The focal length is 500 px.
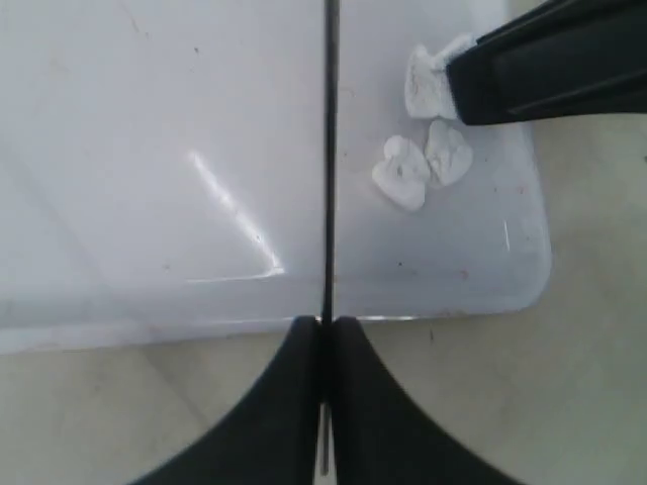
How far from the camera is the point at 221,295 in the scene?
0.571ft

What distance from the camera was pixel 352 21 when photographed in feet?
0.737

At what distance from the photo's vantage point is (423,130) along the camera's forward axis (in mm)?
231

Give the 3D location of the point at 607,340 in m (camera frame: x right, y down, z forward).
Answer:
(0.147, 0.062, 0.260)

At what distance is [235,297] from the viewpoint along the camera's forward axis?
17.5 cm

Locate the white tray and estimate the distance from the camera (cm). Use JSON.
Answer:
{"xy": [153, 152], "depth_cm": 17.4}

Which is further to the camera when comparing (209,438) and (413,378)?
(413,378)

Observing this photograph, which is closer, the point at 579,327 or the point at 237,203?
the point at 237,203

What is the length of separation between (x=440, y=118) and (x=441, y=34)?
0.045 metres

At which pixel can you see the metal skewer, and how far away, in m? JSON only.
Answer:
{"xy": [331, 152], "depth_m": 0.206}

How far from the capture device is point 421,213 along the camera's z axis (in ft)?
0.723

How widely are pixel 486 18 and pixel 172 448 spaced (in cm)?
24.7

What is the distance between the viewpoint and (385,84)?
0.226 m

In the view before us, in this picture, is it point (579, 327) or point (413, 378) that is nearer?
point (413, 378)

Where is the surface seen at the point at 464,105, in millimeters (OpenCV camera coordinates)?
(62, -50, 220)

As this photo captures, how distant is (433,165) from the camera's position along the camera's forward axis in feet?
0.750

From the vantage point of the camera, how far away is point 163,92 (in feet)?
0.589

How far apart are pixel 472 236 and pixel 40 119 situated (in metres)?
0.179

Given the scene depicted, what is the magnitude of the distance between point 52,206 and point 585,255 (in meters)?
0.250
